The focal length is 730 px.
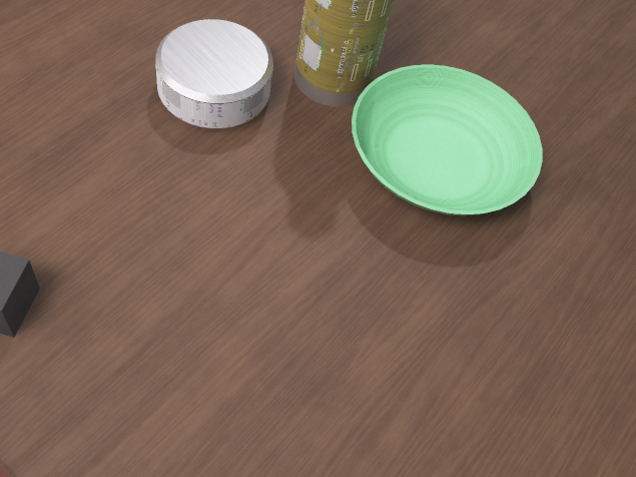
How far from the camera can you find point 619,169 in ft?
1.857

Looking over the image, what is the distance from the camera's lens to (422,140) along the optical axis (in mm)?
549

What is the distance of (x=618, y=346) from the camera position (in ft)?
1.578

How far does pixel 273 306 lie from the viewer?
0.461 meters

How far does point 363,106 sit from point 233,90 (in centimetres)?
9.4

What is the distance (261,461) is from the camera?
408mm

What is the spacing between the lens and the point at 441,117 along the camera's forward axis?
1.847 feet

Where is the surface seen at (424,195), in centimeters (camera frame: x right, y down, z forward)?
(7.5, -3.0, 51.9)

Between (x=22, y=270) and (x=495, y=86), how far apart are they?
0.359 meters

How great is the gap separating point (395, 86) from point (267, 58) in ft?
0.323

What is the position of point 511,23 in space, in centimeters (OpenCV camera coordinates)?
(16.9, -18.8, 64.3)

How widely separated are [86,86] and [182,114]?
0.264 feet

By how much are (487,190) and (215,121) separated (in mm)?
201

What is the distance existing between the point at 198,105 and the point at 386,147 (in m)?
0.140

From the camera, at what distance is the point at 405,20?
627mm

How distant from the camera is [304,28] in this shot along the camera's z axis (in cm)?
52.3

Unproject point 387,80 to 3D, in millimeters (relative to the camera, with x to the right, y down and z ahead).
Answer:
(51, -118, 545)

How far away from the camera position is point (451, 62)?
0.606 meters
